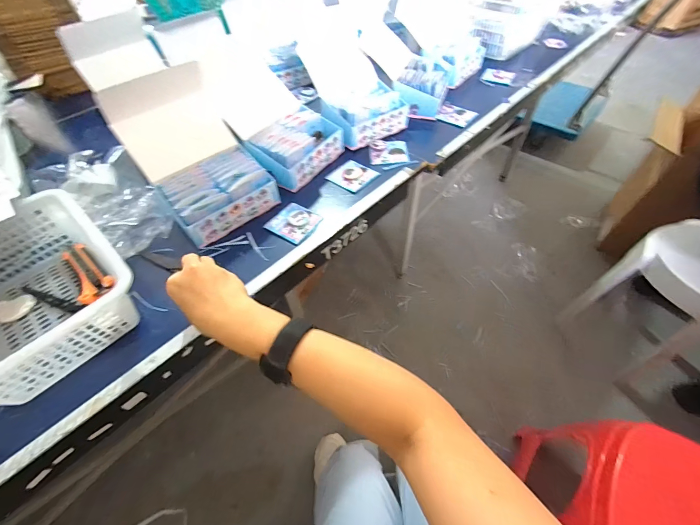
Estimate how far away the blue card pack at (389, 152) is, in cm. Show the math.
Edges: (368, 153), (408, 153)
Physical span ~ 7.5 cm
Apparent span = 408 - 368 = 40 px
Focal length ~ 320 px
Depth = focal length * physical span / apparent span = 320 * 7.5 / 40 = 60.0 cm
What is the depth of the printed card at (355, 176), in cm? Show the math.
Edges: (325, 177), (379, 173)
Physical span ~ 9.5 cm
Apparent span = sqrt((379 - 325)**2 + (177 - 173)**2) = 54 px
Depth = focal length * physical span / apparent span = 320 * 9.5 / 54 = 56.3 cm
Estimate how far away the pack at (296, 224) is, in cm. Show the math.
Edges: (263, 226), (321, 218)
Physical span ~ 9.1 cm
Apparent span = sqrt((321 - 263)**2 + (226 - 218)**2) = 59 px
Depth = focal length * physical span / apparent span = 320 * 9.1 / 59 = 49.4 cm
